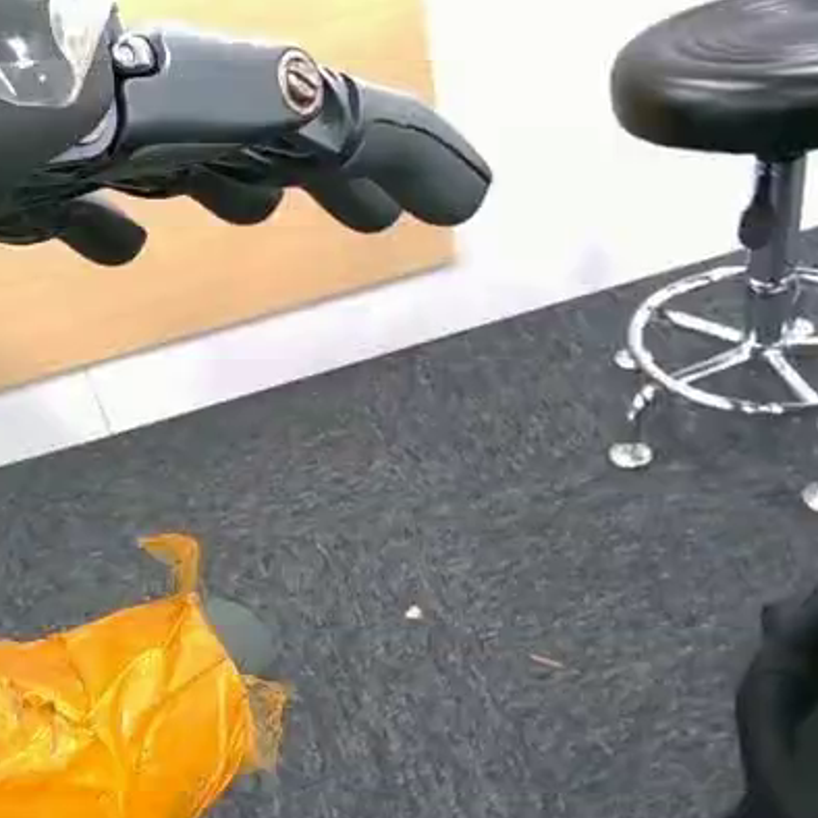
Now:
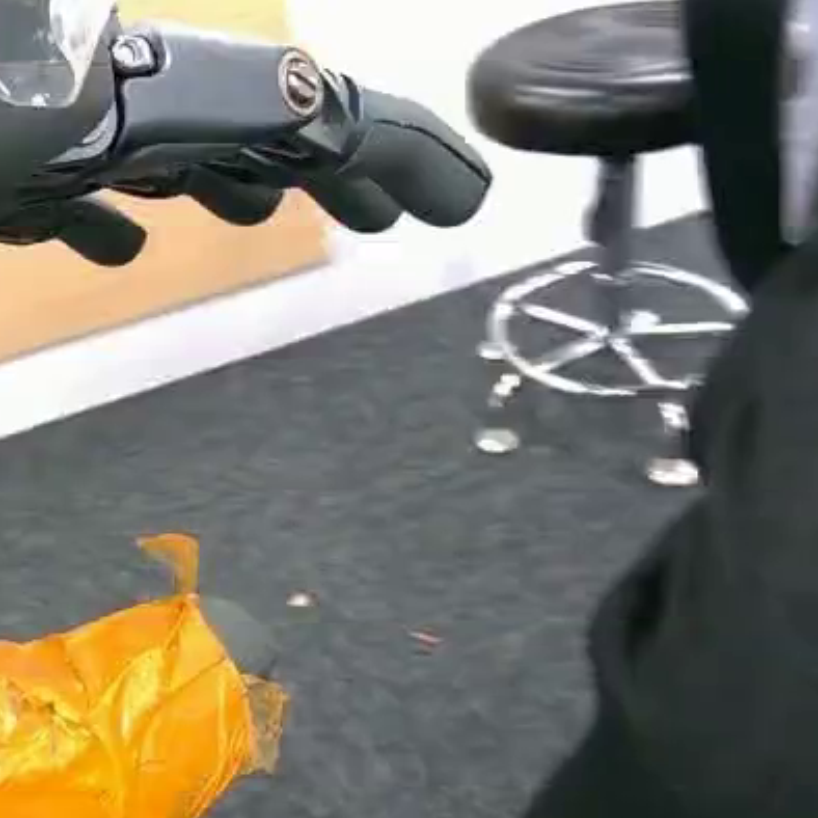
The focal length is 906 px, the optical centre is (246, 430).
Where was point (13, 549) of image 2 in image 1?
[128, 543]
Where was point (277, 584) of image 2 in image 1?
[390, 594]
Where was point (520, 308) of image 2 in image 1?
[661, 314]
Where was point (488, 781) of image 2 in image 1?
out of view
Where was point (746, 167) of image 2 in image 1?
out of view
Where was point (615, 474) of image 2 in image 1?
[761, 497]
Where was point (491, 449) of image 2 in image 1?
[624, 464]
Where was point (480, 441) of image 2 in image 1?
[613, 454]
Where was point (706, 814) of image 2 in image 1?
out of view
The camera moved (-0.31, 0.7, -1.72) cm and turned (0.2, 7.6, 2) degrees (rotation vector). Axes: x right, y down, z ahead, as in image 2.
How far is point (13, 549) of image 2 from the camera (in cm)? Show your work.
Match in image 1: (128, 543)
Lens distortion: small
Without the rotation = (128, 543) rotated by (-0.2, -7.6, -2) degrees = (7, 556)
Shift in y = 556 - 549 = 7 px, too small to triangulate
Depth ≈ 130.1 cm
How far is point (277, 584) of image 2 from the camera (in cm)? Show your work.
Match in image 1: (390, 594)
Lens distortion: small
Without the rotation = (390, 594) rotated by (-0.2, -7.6, -2) degrees = (274, 592)
Shift in y = 592 - 584 = 8 px, too small to triangulate
Depth ≈ 110.3 cm
